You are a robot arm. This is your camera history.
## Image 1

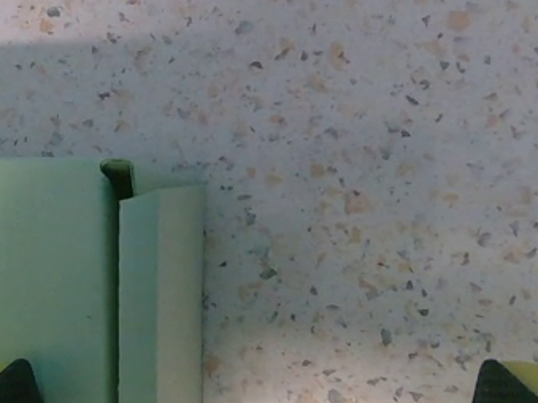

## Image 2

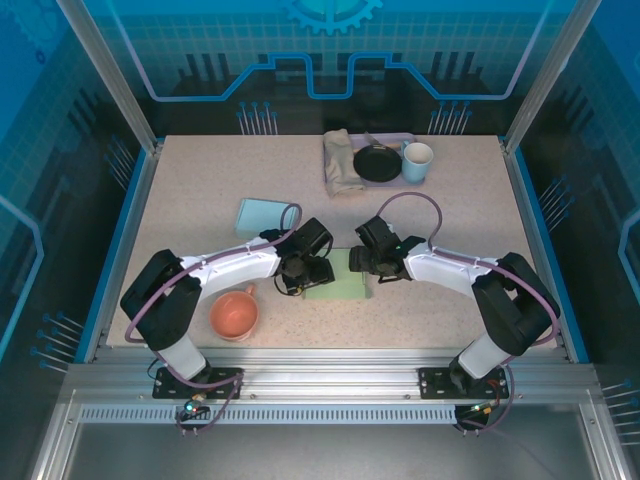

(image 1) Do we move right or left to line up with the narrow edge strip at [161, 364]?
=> left
